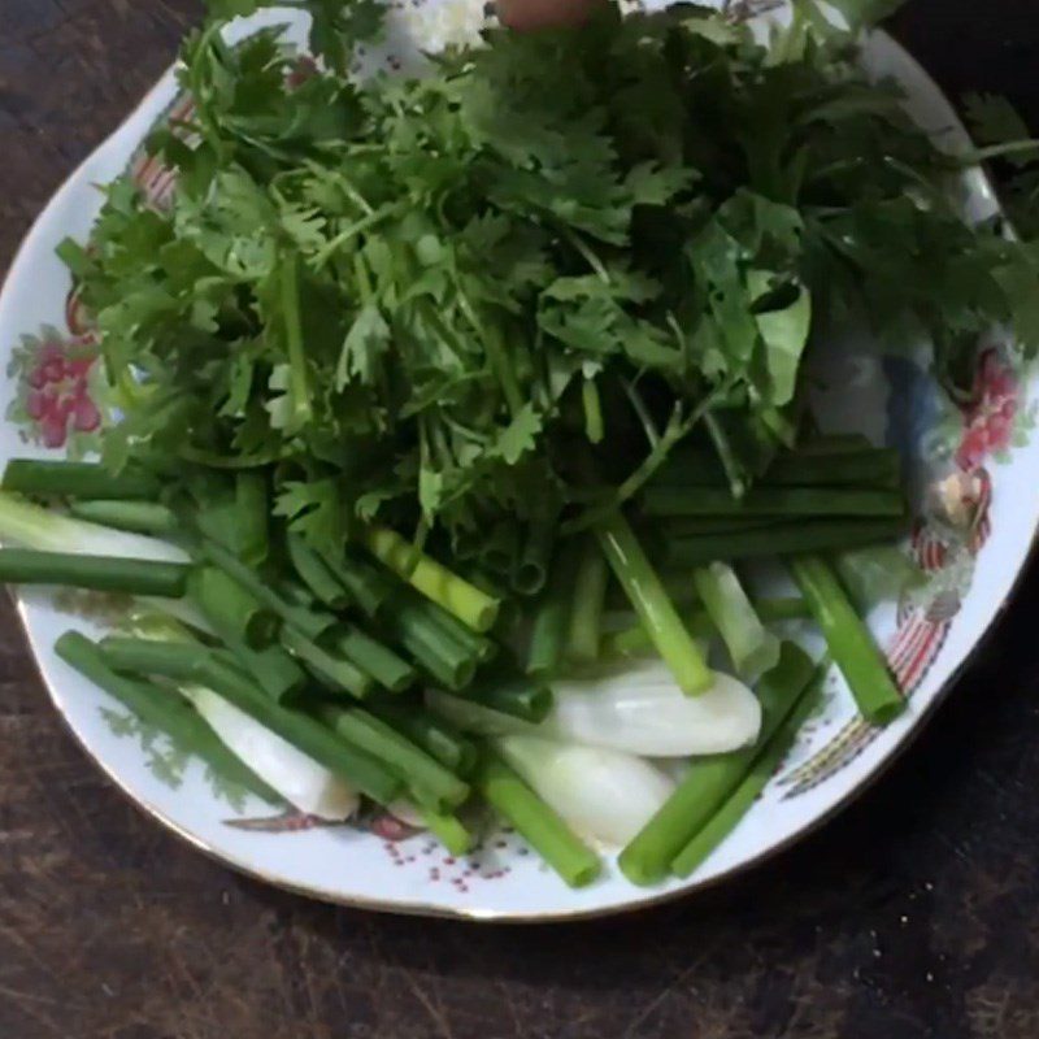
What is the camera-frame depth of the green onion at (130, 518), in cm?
67.5
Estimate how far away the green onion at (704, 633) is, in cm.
65.5
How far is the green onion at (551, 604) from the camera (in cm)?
64.6
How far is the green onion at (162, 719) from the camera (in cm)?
67.0
